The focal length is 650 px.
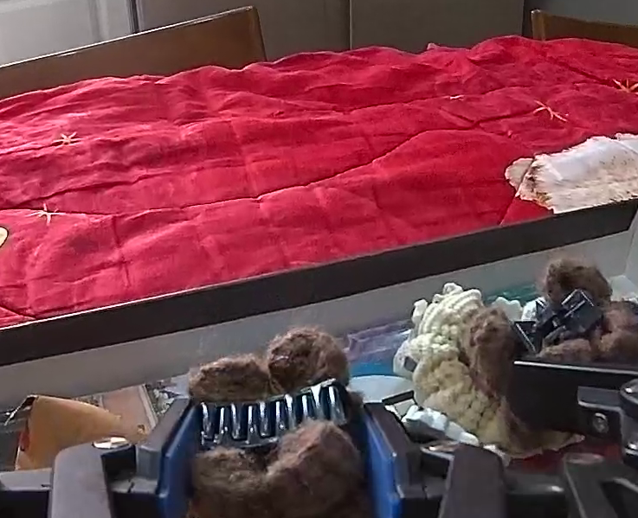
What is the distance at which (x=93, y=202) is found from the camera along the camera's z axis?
35.0 centimetres

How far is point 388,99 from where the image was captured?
18.66 inches

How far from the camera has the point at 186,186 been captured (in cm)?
36.0

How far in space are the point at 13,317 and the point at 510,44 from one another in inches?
20.37

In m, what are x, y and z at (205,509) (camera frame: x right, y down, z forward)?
(-0.023, 0.053, 0.127)

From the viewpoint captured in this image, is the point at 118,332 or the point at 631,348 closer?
the point at 631,348

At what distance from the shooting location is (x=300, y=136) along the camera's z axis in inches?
16.02

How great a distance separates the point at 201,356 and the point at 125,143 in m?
0.221

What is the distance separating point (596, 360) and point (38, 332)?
0.577 ft

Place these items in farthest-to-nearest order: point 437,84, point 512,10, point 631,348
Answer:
point 512,10
point 437,84
point 631,348

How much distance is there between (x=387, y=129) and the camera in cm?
42.3

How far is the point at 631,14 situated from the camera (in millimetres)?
1206

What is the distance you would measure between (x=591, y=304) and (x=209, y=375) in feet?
0.361

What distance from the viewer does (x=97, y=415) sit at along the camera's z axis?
15.7cm

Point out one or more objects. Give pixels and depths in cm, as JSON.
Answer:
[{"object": "red teddy-bear quilt", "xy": [201, 179], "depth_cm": 36.5}, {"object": "shallow grey cardboard tray", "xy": [262, 298], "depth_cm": 22.5}]

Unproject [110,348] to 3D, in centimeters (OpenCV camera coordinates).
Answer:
(-7.1, 3.1, 21.1)

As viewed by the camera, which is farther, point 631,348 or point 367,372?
point 367,372

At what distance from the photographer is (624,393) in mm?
128
